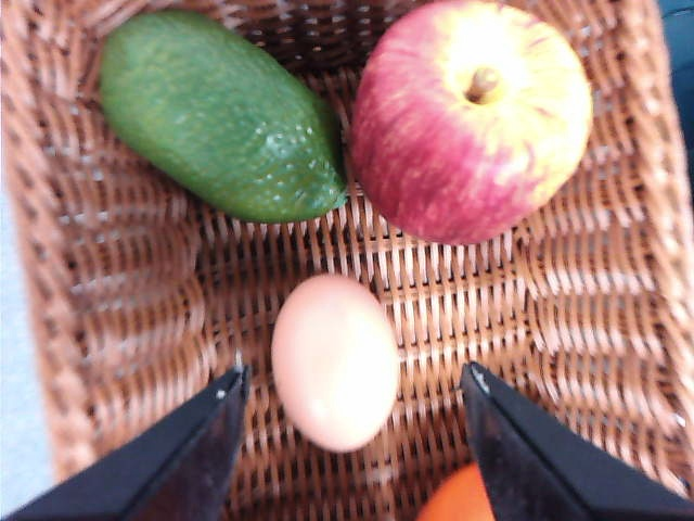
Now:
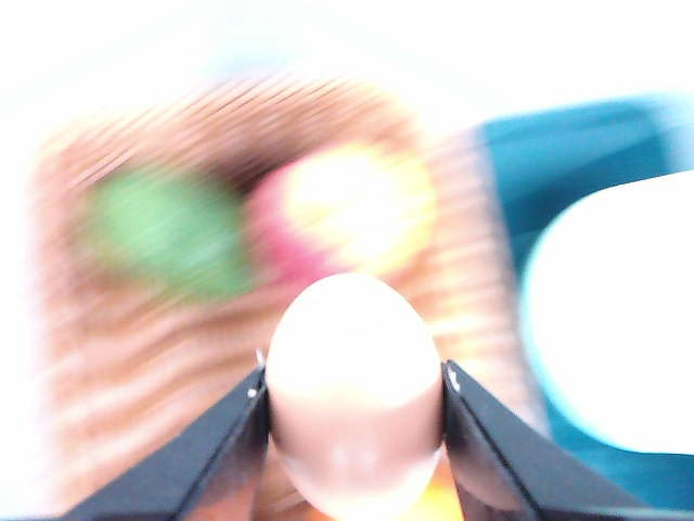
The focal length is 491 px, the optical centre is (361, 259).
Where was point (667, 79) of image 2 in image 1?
out of view
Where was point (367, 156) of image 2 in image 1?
[509, 27]
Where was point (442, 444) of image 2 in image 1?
on the gripper
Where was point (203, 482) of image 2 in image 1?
on the gripper
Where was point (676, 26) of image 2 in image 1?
out of view
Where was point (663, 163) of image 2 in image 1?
out of view
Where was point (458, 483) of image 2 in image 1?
on the gripper
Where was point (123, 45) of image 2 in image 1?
out of view
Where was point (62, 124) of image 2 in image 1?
out of view
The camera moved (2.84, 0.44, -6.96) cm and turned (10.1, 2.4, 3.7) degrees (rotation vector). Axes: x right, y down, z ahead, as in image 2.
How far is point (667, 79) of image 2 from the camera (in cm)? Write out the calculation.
Same point in image 1: out of view, so can't triangulate
Estimated depth ≈ 32.1 cm
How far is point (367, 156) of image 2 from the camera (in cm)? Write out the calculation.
Same point in image 1: (509, 27)
Lens distortion: small
With the camera's turn undone = (509, 27) rotated by (-10.1, -2.4, -3.7) degrees = (467, 120)
Shift in x = 467 - 367 = 100 px
Pixels from centre = 467 - 361 = 106 px
Depth = (focal length * move right - pixels from centre * move ahead) / shift = (491 * 2.84 - 106 * (-6.96)) / 100 = (1394.44 - (-737.76)) / 100 = 2132.2 / 100 = 21.3 cm
